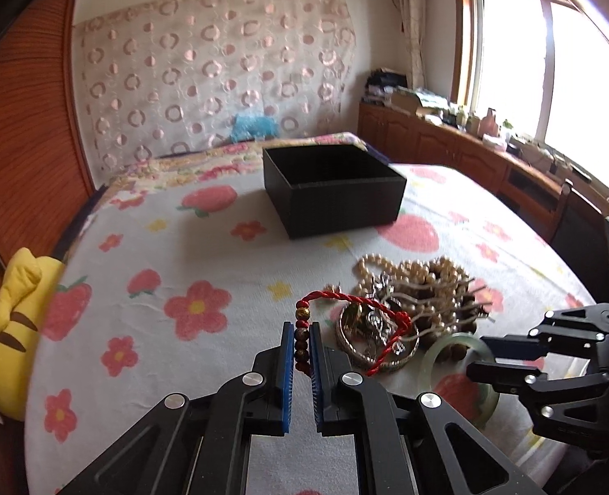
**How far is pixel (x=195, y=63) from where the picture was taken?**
141.4 cm.

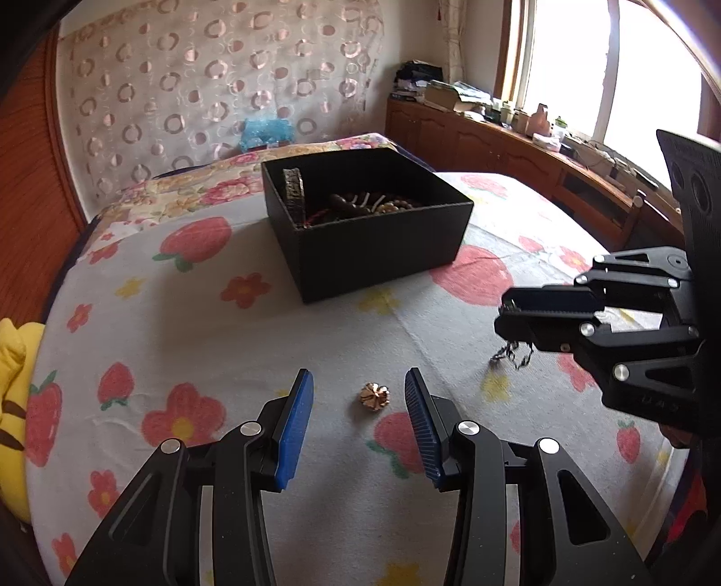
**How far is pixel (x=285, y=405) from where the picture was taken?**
9.2 cm.

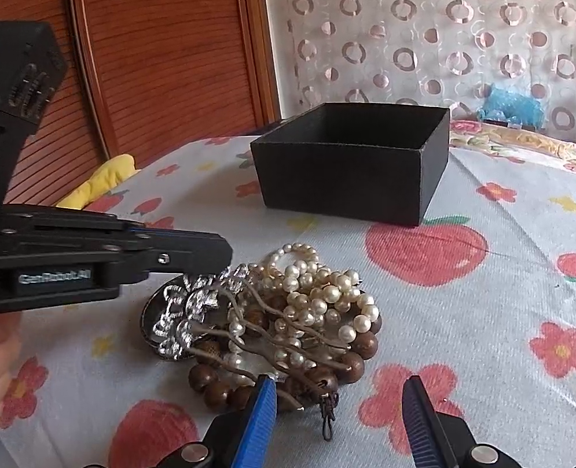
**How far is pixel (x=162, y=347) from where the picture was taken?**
17.1 cm.

